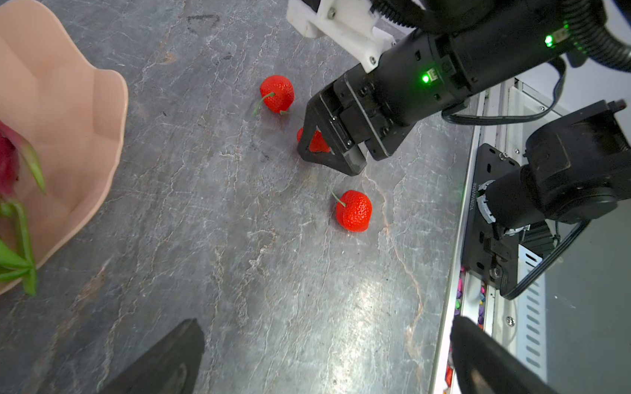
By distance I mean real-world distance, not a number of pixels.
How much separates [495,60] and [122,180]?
0.300m

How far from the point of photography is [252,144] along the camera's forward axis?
0.282 meters

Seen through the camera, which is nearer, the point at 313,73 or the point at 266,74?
the point at 266,74

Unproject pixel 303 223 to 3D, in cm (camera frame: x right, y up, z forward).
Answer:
(-1.3, -2.5, 26.4)

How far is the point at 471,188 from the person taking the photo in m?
0.347

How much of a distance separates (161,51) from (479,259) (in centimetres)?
43.9

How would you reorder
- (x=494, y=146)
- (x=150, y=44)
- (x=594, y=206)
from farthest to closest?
(x=494, y=146), (x=150, y=44), (x=594, y=206)

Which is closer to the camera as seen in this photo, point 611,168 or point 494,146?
point 611,168

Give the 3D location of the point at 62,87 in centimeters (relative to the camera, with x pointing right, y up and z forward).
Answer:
(-21.6, 8.8, 21.7)

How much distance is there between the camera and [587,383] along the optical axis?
0.281 m

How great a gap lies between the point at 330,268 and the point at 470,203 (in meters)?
0.218

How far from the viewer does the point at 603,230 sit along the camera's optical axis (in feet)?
1.254

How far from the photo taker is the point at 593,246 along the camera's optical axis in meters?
0.365

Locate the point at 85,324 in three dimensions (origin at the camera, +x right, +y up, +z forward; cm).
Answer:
(-17.0, -8.9, 19.2)

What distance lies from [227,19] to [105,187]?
0.940ft

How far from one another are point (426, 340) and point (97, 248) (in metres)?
0.308

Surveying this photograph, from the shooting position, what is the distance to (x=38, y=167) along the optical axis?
7.09 inches

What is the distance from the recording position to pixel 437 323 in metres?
0.262

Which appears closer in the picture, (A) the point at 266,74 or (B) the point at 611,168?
(B) the point at 611,168

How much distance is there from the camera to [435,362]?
0.248 metres

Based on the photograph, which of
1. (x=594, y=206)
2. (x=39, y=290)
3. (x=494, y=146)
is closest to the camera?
(x=39, y=290)

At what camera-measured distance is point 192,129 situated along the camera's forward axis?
0.890ft

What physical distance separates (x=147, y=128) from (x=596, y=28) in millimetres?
335
